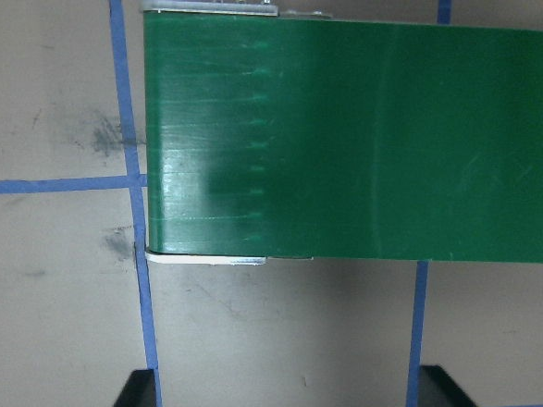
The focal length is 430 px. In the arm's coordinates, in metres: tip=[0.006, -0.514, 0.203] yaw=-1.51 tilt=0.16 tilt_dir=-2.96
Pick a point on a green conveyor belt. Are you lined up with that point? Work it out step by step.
Green conveyor belt: pixel (307, 138)
Where the gripper would land: (264, 257)
Gap right in the picture ≈ 0.028 m
Gap up in the picture ≈ 0.078 m
Picture right, in the arm's axes = (cos(yaw), sin(yaw)) = (cos(-1.51), sin(-1.51)) = (0.061, -0.998)
Picture up, in the arm's axes = (-sin(yaw), cos(yaw)) = (0.998, 0.061)
Move = gap right · picture right + gap up · picture up = 0.028 · (0.061, -0.998) + 0.078 · (0.998, 0.061) = (0.080, -0.023) m
Goal = tip + move = (0.006, -0.514) + (0.080, -0.023) = (0.086, -0.537) m
Length of the move = √(0.080² + (-0.023)²) = 0.083 m
Lined up (within 0.02 m)? 0.083 ≥ 0.02, so no
